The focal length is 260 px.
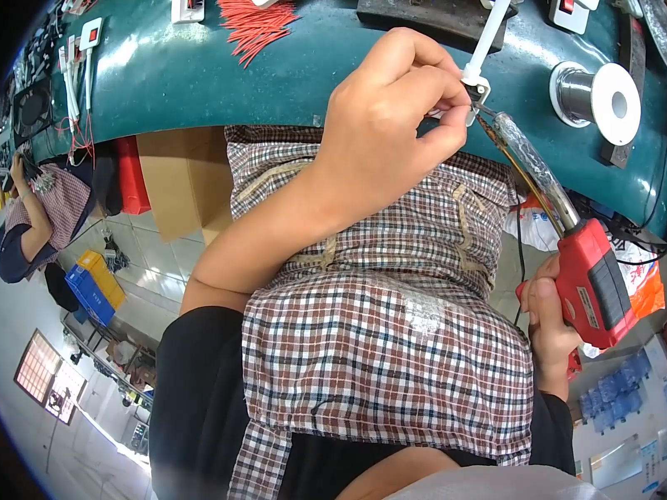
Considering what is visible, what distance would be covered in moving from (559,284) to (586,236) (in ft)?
0.178

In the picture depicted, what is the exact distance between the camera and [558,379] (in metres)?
0.176

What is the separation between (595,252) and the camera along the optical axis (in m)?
0.084

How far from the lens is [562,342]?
0.132m

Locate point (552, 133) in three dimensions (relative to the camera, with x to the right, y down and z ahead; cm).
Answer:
(19.6, -10.9, 15.2)

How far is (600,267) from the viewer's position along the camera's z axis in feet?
0.269

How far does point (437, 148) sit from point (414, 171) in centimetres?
2.2

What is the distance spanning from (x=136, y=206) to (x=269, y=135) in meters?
0.643

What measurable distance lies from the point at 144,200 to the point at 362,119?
75.6 centimetres

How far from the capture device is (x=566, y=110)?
0.417ft

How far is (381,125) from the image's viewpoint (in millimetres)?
109

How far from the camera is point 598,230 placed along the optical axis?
84 mm

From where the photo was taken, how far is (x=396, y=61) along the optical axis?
0.105m

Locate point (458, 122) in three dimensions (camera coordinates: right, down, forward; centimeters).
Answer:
(7.8, -8.2, 13.5)

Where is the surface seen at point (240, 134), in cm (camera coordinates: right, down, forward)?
(-14.2, -17.0, 33.7)

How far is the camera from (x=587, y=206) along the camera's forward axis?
0.285 meters
